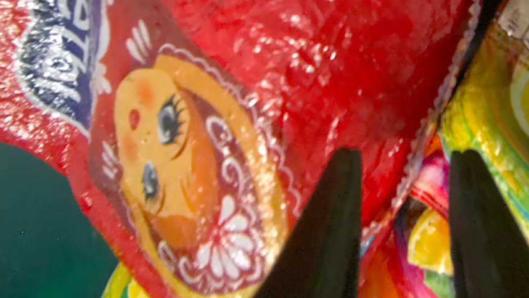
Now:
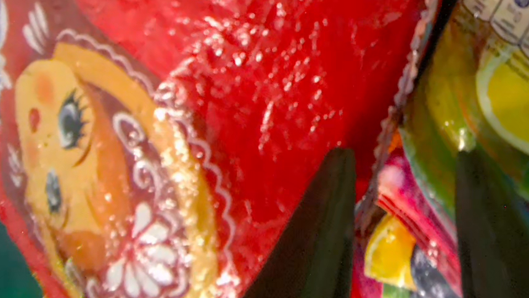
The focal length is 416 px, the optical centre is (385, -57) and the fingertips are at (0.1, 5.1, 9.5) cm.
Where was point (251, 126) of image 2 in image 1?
[319, 135]
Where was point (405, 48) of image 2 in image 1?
[447, 62]
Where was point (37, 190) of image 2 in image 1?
[133, 180]
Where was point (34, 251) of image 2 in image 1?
[120, 235]
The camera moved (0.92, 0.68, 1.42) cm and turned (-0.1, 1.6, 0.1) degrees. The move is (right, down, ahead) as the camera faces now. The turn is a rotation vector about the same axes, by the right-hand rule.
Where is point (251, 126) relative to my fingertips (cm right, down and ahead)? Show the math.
Match in image 1: (319, 135)
Lens distortion: small
Corrected for the turn = (319, 135) rotated by (0.1, -1.6, -0.1) degrees = (307, 135)
Shift in x = 307 - 251 = 56 px
Pixels from centre = 307 - 385 = -78 px
Depth = (focal length * move right - pixels from centre * move ahead) / shift = (416 * 0.92 - (-78) * 1.42) / 56 = (382.72 - (-110.76)) / 56 = 493.48 / 56 = 8.8 cm
Right of the camera: about -2.8 cm
Down from the camera: about 3.6 cm
From the fingertips = (right, down, depth) - fingertips = (-2.8, 3.6, 8.8) - (0.1, 5.1, 9.5) = (-2.9, -1.5, -0.7) cm
Between the fingers? maybe
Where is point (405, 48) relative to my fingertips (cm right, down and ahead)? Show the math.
Match in image 1: (447, 62)
Lens distortion: small
Corrected for the turn = (447, 62) rotated by (0.1, -1.6, -0.1) degrees = (435, 61)
Shift in x = 435 - 405 = 30 px
Pixels from centre = 435 - 385 = 50 px
Depth = (focal length * move right - pixels from centre * move ahead) / shift = (416 * 0.92 - 50 * 1.42) / 30 = (382.72 - 71) / 30 = 311.72 / 30 = 10.4 cm
Right of the camera = (x - centre x) * depth / focal length = (405 - 385) * 10.4 / 416 = 0.5 cm
Down from the camera = (y - centre y) * depth / focal length = (48 - (-57)) * 10.4 / 416 = 2.6 cm
From the fingertips = (right, down, depth) - fingertips = (0.5, 2.6, 10.4) - (0.1, 5.1, 9.5) = (0.4, -2.5, 0.9) cm
Between the fingers? no
